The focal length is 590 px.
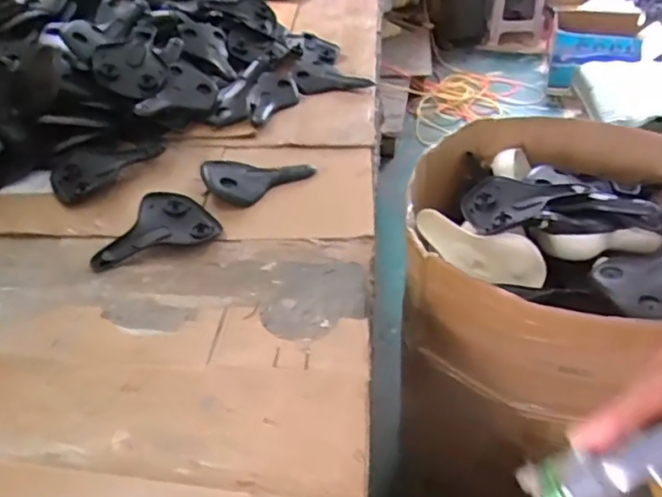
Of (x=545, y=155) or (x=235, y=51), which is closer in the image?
(x=545, y=155)

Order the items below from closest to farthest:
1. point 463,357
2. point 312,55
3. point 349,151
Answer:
point 463,357 → point 349,151 → point 312,55

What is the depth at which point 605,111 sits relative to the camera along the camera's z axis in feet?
8.439

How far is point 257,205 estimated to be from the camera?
1270 mm

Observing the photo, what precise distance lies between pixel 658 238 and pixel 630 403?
3.517ft

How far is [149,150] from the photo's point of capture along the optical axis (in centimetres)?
141.6

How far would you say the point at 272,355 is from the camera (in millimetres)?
877

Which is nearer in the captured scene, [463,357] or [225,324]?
[225,324]

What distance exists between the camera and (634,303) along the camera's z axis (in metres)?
1.028

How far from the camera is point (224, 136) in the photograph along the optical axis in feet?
4.937

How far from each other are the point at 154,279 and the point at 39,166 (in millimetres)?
530

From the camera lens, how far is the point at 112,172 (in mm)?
1324

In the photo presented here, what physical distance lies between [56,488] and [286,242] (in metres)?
0.598

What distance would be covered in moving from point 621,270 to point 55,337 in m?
0.987

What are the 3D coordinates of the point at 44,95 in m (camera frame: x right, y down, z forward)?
(-0.697, -0.371, 1.430)

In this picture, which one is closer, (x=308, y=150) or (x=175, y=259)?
(x=175, y=259)

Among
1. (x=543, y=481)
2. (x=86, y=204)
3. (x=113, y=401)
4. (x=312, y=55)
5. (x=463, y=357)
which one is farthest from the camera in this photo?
(x=312, y=55)

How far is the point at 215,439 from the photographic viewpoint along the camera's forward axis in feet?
2.528

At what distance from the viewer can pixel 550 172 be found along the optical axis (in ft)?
4.145

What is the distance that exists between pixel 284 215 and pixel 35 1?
1.055m

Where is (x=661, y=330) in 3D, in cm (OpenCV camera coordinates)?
(47.7, 11.7, 84.7)

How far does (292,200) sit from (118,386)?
1.929 ft

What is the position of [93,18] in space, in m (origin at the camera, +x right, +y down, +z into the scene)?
(-0.689, -0.667, 1.702)
